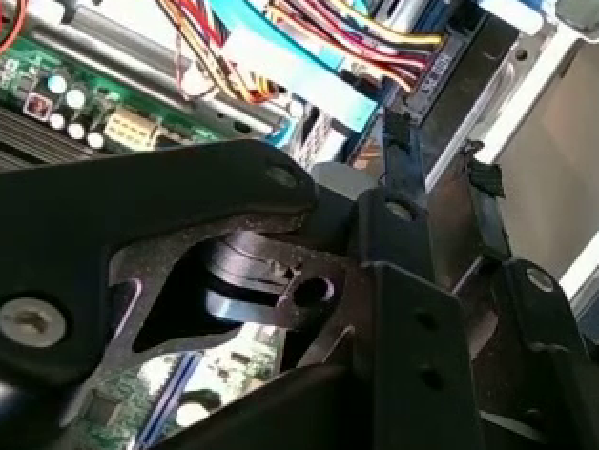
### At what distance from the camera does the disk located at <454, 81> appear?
20.6 centimetres

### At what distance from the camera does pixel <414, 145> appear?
14.5 centimetres

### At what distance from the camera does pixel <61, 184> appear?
9.0 centimetres

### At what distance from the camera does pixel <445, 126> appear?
21.3 centimetres

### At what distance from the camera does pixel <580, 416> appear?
8.7 centimetres

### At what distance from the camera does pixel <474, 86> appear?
20.7 centimetres

